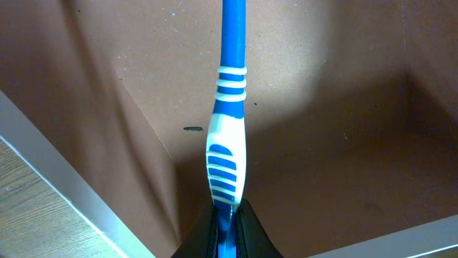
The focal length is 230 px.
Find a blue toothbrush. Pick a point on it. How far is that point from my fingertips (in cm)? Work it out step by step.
Where the fingertips would meet: pixel (227, 211), depth ≈ 9.5 cm
Blue toothbrush: pixel (226, 149), depth ≈ 7.3 cm
Ahead = object depth - fingertip depth = 7.3 - 9.5 = -2.2 cm
Right of the fingertips ≈ 0.0 cm
Down from the fingertips ≈ -2.7 cm
Distance = √(ahead² + right² + down²) = √((-2.2)² + 0.0² + (-2.7)²) = 3.5 cm
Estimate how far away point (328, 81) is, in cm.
16.6
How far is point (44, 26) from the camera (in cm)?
11.4
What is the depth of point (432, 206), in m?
0.13
